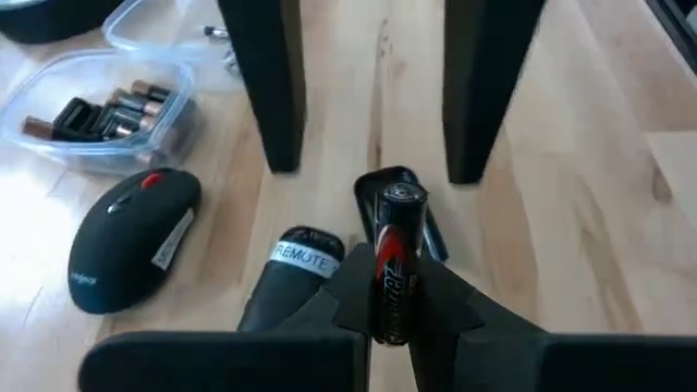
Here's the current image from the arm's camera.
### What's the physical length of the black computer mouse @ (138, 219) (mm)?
99 mm

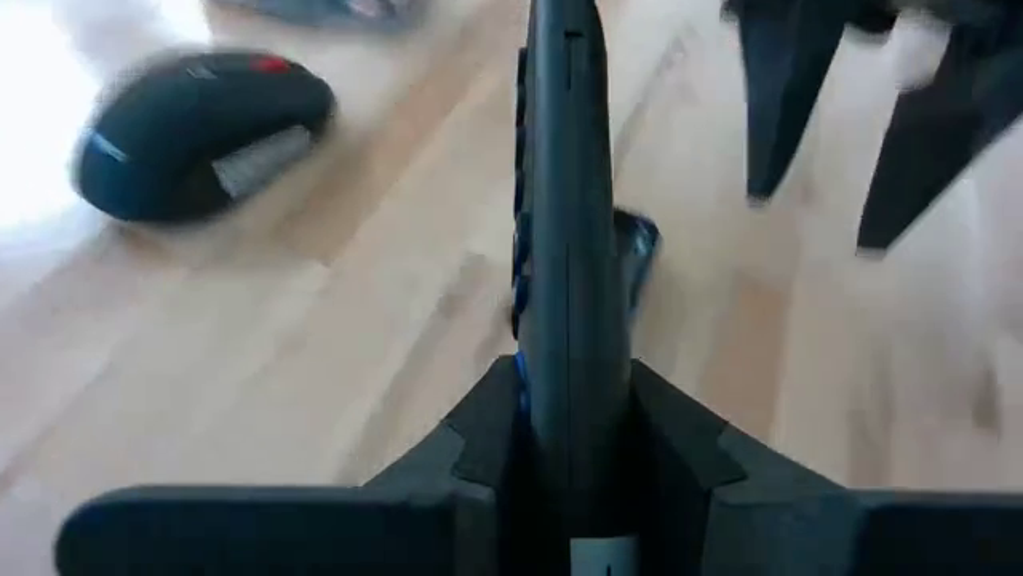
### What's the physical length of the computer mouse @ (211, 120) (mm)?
95 mm

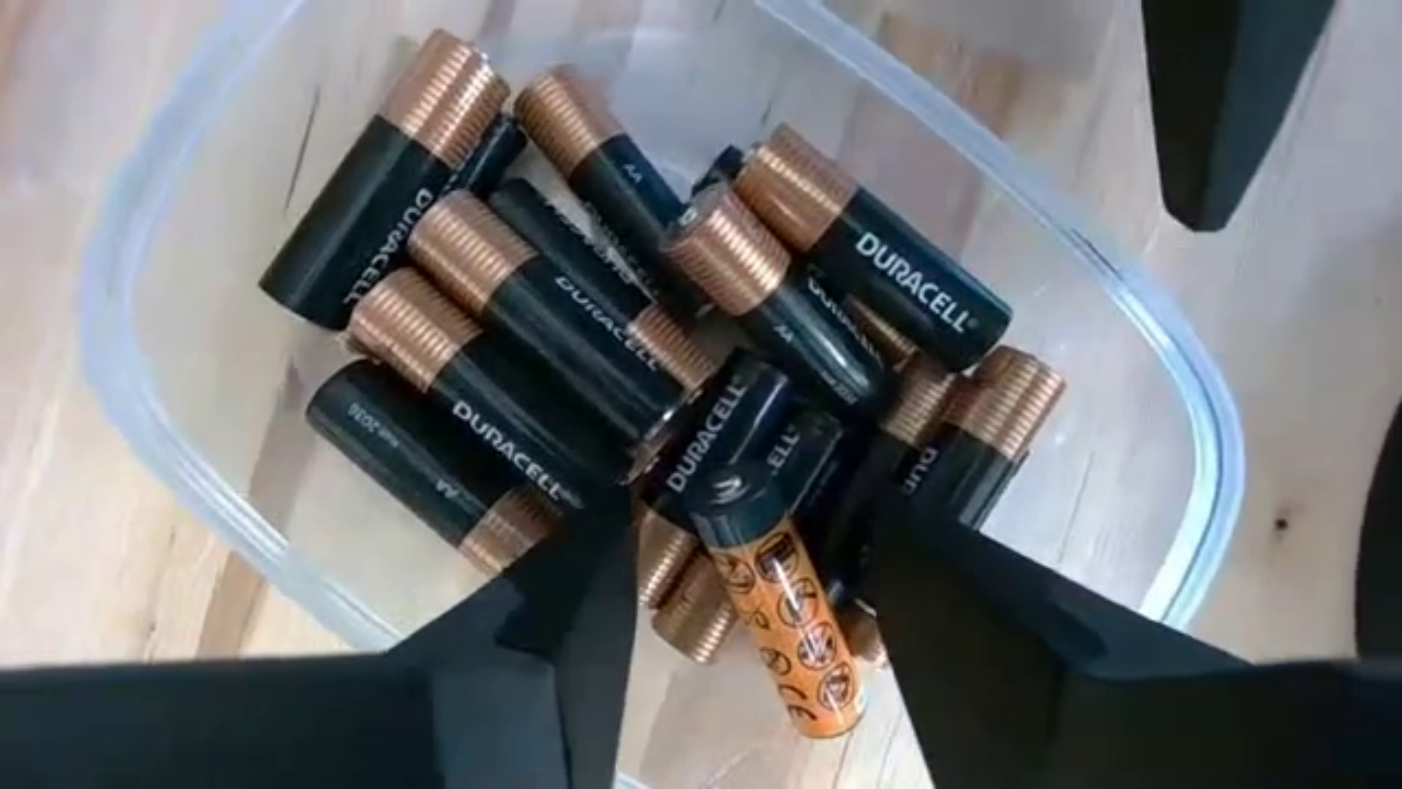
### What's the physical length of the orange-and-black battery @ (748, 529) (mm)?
46 mm

